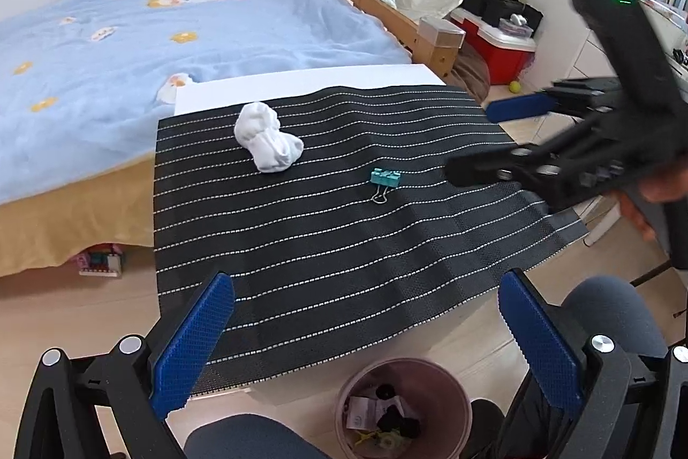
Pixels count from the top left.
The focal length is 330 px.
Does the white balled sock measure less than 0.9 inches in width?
no
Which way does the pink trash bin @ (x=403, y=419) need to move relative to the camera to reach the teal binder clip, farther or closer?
closer
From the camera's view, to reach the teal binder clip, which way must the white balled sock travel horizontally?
right
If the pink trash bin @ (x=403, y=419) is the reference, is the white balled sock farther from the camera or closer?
closer
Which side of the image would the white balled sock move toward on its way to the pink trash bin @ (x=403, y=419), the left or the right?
right
